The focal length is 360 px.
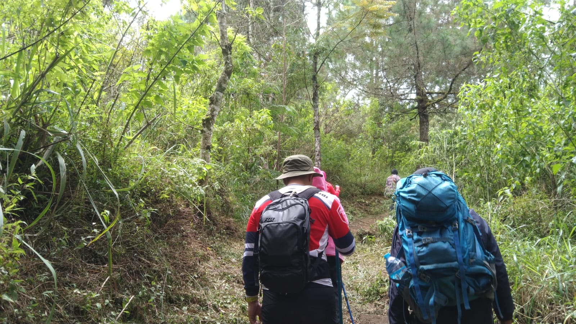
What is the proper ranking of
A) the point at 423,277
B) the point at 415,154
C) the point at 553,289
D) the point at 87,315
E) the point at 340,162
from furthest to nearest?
the point at 340,162, the point at 415,154, the point at 553,289, the point at 87,315, the point at 423,277

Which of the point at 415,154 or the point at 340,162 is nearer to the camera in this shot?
the point at 415,154

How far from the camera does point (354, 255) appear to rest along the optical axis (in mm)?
7129

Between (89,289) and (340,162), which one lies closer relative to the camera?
(89,289)

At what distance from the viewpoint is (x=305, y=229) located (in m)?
2.26

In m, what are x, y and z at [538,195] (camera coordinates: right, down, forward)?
(3.61, 0.48, 5.20)

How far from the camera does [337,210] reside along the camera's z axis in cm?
253

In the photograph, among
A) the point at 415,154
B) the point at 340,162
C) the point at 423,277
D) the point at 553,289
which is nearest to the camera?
the point at 423,277

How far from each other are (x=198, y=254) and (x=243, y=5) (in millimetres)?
10276

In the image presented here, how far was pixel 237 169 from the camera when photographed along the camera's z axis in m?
8.31

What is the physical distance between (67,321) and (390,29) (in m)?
13.5

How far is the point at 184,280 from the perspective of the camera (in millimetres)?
4219

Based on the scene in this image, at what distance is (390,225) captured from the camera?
25.5 feet

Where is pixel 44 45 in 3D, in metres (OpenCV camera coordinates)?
(-2.29, -1.09, 3.38)

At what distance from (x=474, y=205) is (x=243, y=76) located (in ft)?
22.1

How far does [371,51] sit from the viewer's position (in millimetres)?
13781

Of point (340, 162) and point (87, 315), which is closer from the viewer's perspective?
point (87, 315)

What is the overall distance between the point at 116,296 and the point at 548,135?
5.49 meters

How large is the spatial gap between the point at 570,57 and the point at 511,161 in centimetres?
169

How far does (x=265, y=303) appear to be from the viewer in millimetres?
2418

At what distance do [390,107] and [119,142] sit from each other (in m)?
13.7

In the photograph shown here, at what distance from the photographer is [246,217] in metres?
7.78

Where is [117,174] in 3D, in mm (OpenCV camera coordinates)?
(-1787, 134, 3785)
